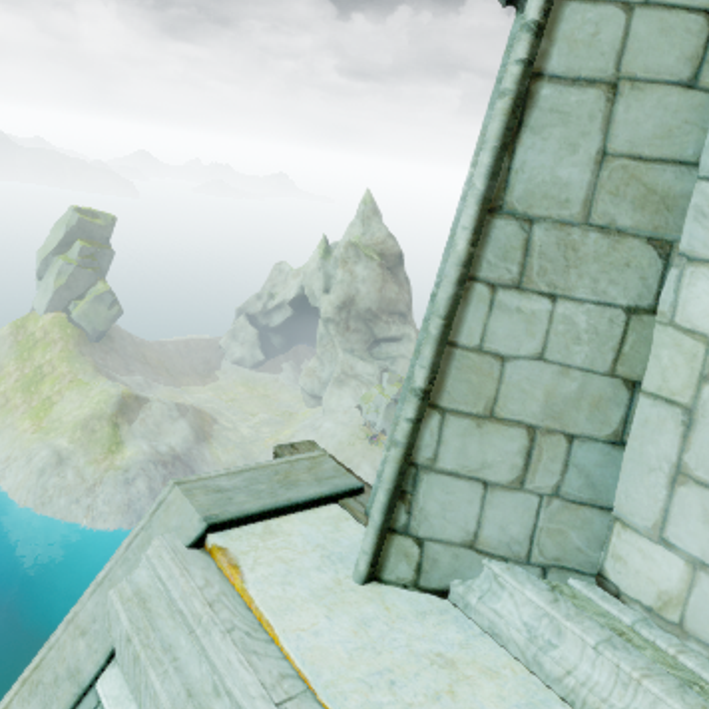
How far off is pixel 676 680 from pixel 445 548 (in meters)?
1.16

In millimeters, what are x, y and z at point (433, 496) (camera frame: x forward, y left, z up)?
(3711, -417, -754)

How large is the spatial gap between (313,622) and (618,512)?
169 cm

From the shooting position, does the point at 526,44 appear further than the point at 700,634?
No

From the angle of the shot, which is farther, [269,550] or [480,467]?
[269,550]

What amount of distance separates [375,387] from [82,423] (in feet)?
114

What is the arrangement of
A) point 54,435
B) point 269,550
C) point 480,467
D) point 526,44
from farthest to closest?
point 54,435
point 269,550
point 480,467
point 526,44

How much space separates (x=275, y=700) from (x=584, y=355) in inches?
87.0

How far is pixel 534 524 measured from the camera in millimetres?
3698

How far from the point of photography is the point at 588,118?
3.06 m

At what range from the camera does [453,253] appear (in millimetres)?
3282

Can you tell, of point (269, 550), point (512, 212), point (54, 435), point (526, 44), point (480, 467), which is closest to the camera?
point (526, 44)

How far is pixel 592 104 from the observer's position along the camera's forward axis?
9.97 ft

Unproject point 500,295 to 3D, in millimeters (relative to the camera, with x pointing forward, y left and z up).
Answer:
(3351, -743, 328)

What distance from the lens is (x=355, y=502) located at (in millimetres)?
4647

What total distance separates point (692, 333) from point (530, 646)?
1730 millimetres

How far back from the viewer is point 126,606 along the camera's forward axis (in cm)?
384

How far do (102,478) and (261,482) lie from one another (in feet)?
217

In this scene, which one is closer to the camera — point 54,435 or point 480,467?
point 480,467

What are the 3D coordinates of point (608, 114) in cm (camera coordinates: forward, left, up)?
(306, -122, 118)

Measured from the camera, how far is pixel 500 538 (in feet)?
12.3

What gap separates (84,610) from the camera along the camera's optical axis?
13.7 ft

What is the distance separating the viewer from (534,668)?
11.4ft
